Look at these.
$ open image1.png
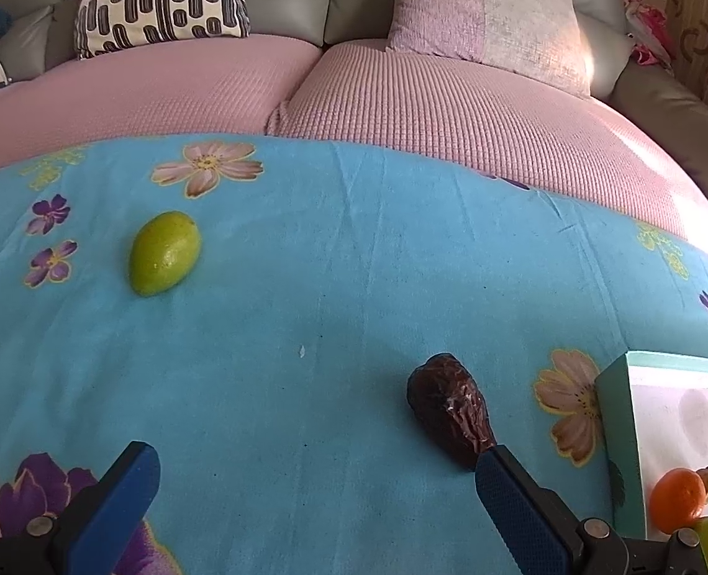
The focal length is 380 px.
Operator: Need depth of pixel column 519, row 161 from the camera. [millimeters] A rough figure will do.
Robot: 356 millimeters
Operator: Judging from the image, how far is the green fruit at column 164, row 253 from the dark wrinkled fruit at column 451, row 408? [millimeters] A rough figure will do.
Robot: 162 millimeters
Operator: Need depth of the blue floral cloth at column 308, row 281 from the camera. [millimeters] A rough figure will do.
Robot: 211 millimeters
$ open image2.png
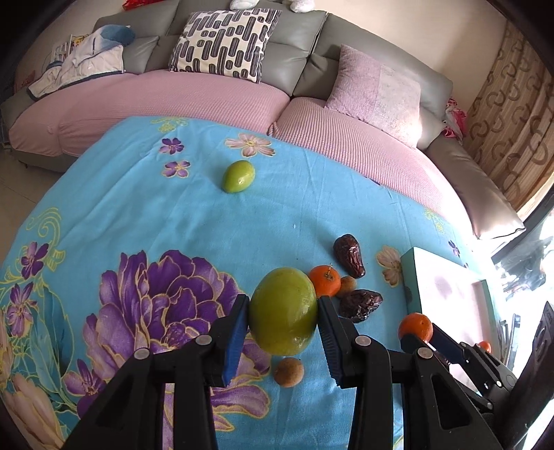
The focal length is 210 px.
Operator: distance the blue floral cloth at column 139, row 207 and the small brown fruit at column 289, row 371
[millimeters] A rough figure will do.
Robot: 233 millimeters
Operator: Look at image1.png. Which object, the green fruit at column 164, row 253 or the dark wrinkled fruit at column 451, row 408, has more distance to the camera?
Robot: the green fruit
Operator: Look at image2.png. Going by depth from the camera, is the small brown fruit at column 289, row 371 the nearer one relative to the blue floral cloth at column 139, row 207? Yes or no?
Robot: yes
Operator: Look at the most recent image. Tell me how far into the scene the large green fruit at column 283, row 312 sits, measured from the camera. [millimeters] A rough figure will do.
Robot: 101 millimeters
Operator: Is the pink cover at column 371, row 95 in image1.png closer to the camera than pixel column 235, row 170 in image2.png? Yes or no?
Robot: no
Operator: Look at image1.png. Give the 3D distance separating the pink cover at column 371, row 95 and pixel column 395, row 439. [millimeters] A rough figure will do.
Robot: 391 millimeters
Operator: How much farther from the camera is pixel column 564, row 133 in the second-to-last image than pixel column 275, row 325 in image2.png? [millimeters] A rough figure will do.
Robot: 314 millimeters
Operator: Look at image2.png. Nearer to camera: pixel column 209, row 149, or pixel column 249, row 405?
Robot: pixel column 249, row 405
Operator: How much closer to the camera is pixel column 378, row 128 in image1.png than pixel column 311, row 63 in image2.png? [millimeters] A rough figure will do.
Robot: 315 millimeters
